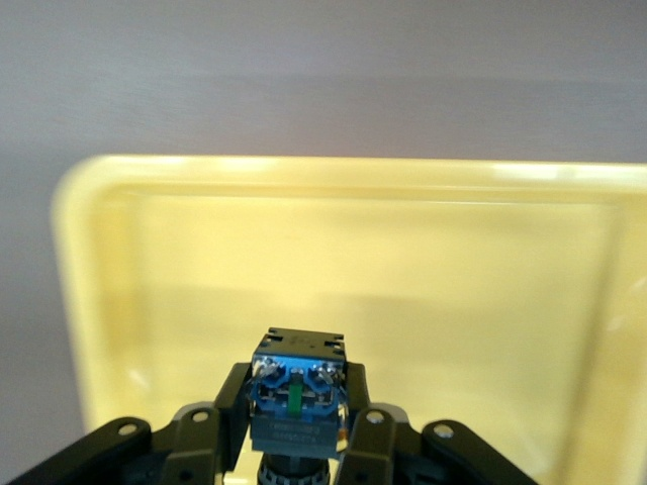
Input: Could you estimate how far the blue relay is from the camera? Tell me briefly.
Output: It's 133 mm away.
